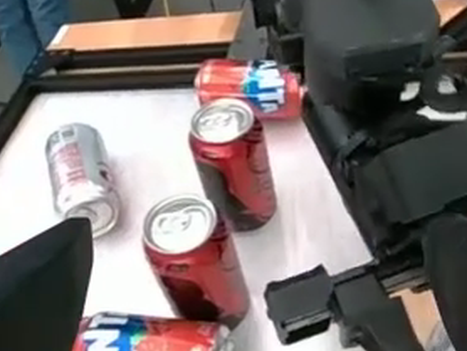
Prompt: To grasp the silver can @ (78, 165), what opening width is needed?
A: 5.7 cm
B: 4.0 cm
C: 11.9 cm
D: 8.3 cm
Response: A

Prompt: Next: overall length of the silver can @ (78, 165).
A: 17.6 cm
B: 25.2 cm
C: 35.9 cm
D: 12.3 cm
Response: D

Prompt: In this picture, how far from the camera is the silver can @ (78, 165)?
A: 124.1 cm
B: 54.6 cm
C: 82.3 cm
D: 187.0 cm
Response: B

